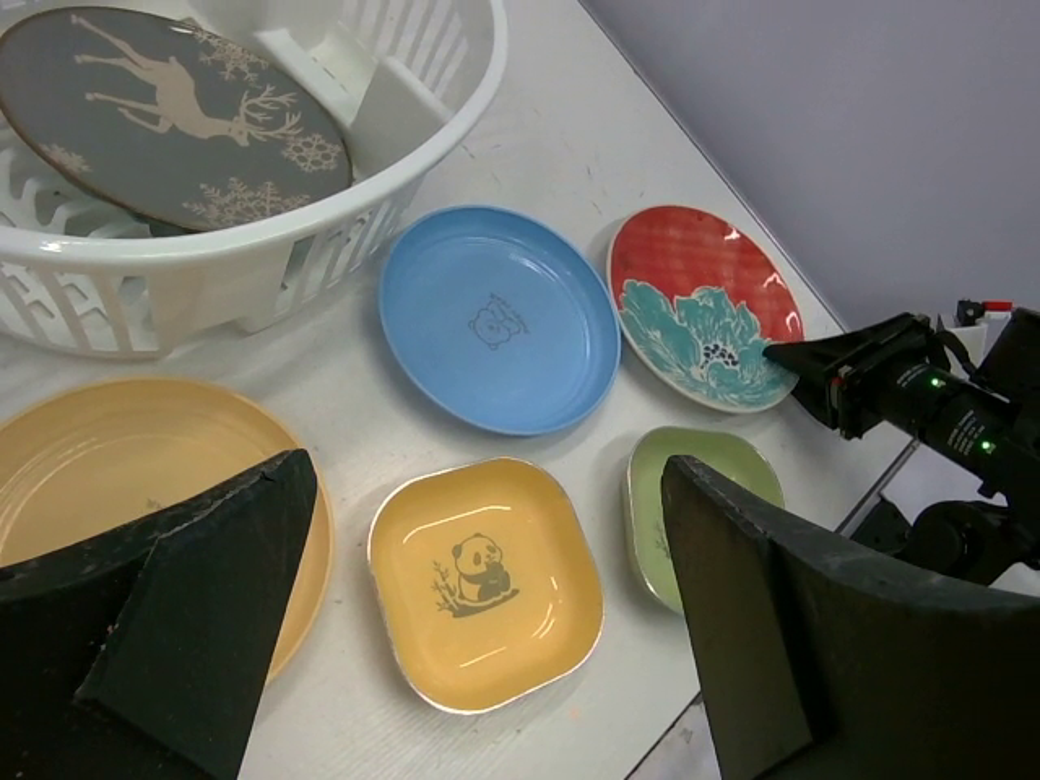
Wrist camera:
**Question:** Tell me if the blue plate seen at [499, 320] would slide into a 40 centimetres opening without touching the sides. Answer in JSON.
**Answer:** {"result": true}

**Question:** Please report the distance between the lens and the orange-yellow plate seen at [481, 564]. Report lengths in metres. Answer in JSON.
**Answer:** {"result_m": 0.432}

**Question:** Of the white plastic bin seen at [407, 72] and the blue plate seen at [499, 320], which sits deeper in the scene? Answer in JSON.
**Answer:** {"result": "blue plate"}

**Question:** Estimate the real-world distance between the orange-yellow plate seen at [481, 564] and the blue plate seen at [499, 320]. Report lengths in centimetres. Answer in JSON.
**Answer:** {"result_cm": 19.3}

